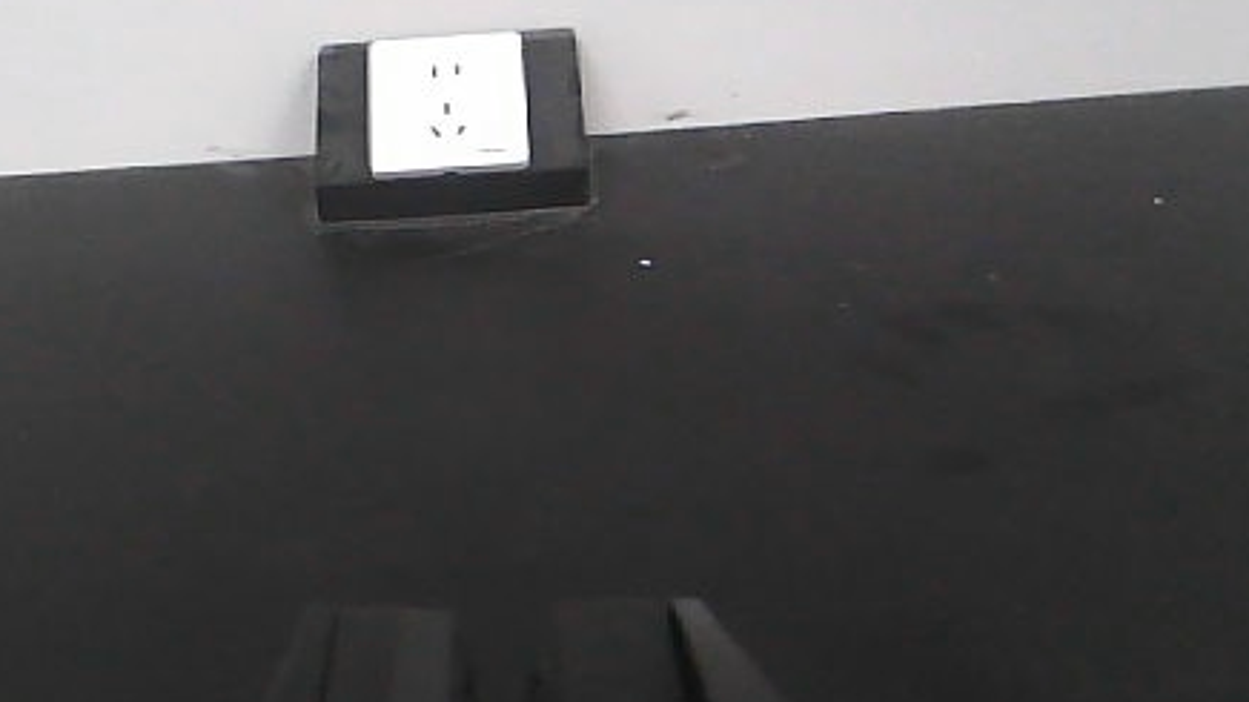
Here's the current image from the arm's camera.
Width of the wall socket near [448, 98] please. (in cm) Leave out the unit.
8.4
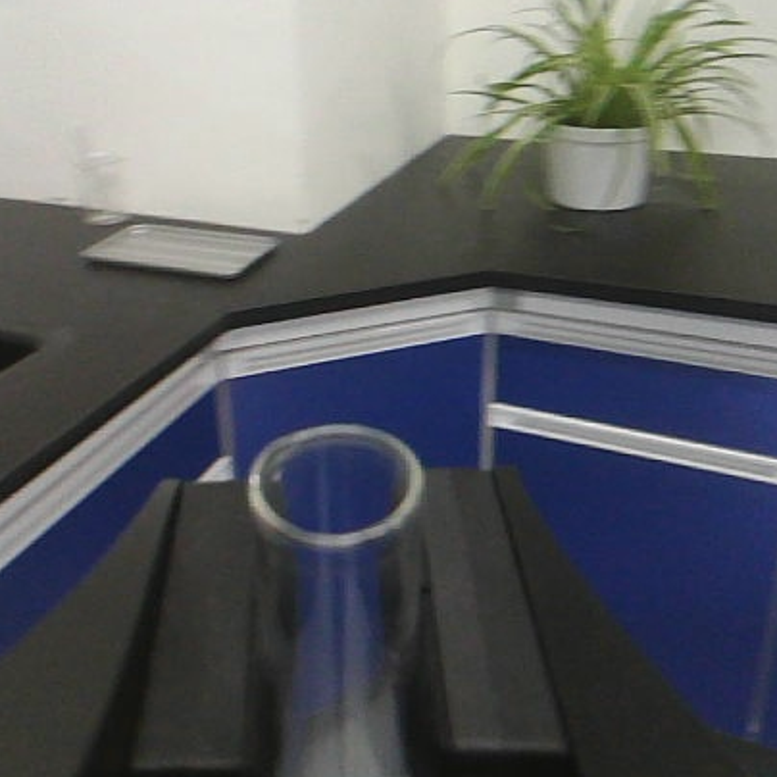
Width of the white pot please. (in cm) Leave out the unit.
14.9
